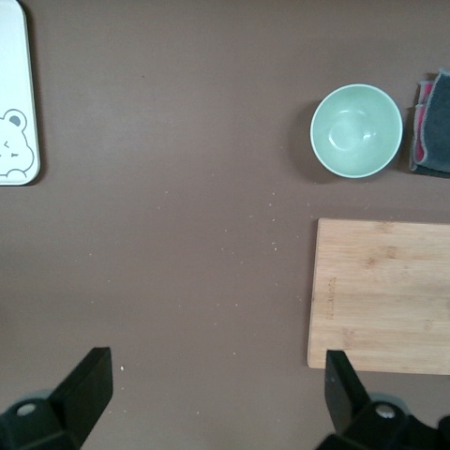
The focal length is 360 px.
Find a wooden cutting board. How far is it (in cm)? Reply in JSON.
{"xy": [390, 285], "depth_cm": 54.8}
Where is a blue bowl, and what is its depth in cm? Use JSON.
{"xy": [357, 121], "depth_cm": 50.8}
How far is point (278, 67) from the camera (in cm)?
51.9
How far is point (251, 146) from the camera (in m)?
0.537
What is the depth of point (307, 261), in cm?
56.0
